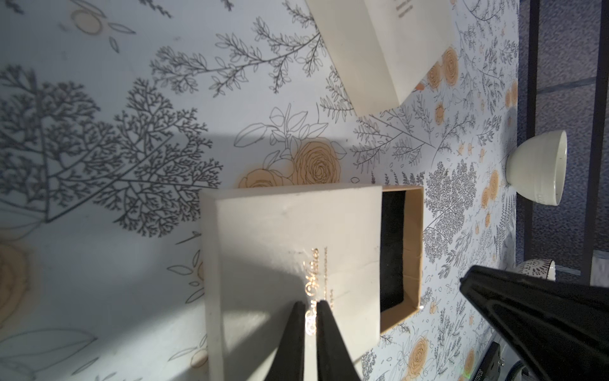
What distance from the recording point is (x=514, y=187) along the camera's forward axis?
386 mm

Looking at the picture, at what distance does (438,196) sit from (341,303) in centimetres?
19.4

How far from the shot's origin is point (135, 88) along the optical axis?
86 mm

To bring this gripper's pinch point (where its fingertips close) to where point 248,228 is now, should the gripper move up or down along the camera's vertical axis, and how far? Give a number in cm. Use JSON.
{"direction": "up", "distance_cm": 3.7}

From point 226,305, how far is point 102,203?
61 mm

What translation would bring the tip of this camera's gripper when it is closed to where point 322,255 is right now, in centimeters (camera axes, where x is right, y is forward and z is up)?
(0.8, 0.4, 2.1)

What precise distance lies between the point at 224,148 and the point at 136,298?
7.2cm

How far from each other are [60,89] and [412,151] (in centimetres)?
23.0

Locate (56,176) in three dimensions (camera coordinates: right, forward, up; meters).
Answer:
(-0.088, 0.075, 0.004)

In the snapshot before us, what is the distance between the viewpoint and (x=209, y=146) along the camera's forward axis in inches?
4.05

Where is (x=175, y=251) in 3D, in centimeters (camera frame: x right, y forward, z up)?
(-6.0, 9.7, -2.7)

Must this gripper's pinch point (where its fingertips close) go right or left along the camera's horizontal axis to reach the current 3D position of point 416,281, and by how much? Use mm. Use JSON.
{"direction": "right", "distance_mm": 85}

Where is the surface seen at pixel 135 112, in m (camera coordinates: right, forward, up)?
(-0.069, 0.086, 0.029)

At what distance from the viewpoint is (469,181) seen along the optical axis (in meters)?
0.29

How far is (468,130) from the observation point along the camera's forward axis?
0.917 ft

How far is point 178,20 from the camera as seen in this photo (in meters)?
0.09

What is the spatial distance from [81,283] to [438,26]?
0.23 m

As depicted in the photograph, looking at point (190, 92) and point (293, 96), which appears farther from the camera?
point (293, 96)

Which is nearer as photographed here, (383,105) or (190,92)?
(190,92)

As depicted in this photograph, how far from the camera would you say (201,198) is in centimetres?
9.6

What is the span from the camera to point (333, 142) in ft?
0.48

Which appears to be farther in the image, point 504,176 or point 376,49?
point 504,176

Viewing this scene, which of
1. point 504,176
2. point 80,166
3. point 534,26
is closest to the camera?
point 80,166

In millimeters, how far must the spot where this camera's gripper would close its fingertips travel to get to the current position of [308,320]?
6

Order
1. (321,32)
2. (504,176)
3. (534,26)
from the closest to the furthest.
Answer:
(321,32) < (504,176) < (534,26)

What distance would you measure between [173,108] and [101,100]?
2.3cm

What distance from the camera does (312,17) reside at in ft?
0.43
